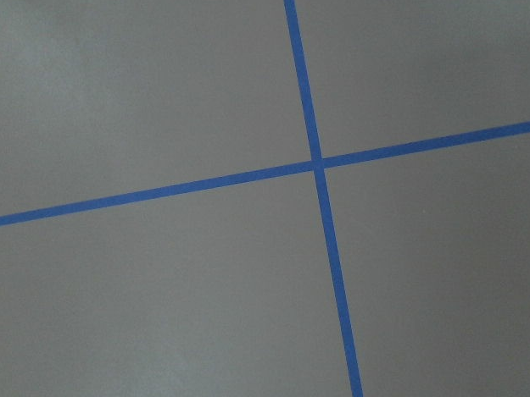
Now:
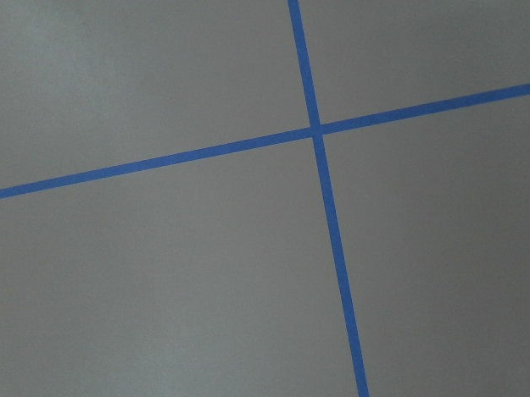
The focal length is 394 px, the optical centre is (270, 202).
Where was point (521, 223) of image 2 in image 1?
[524, 261]
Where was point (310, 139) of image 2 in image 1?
[312, 172]
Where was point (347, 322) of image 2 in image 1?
[347, 360]
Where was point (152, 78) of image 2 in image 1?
[150, 108]
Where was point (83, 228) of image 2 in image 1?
[77, 260]
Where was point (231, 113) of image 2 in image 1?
[230, 145]
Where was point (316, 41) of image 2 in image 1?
[318, 75]
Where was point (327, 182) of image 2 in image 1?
[328, 217]
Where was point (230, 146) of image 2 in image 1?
[229, 178]
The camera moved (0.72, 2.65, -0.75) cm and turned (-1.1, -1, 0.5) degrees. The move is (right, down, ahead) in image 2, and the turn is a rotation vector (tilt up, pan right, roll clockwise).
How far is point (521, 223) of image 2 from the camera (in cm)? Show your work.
Match in image 1: (524, 261)
Lens distortion: small
With the camera's turn undone = (524, 261) rotated by (1.1, 1, -0.5) degrees = (534, 252)
Shift in y = 252 - 223 = 29 px
Pixels from centre = 252 - 202 = 50 px
Depth = (focal length * move down - pixels from centre * move ahead) / shift = (394 * 2.65 - 50 * (-0.75)) / 29 = (1044.1 - (-37.5)) / 29 = 1081.6 / 29 = 37.3 cm
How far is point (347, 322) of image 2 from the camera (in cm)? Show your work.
Match in image 1: (347, 360)
Lens distortion: small
With the camera's turn undone = (347, 360) rotated by (1.1, 1, -0.5) degrees = (355, 351)
Shift in y = 351 - 322 = 29 px
Pixels from centre = 351 - 202 = 149 px
Depth = (focal length * move down - pixels from centre * move ahead) / shift = (394 * 2.65 - 149 * (-0.75)) / 29 = (1044.1 - (-111.75)) / 29 = 1155.85 / 29 = 39.9 cm
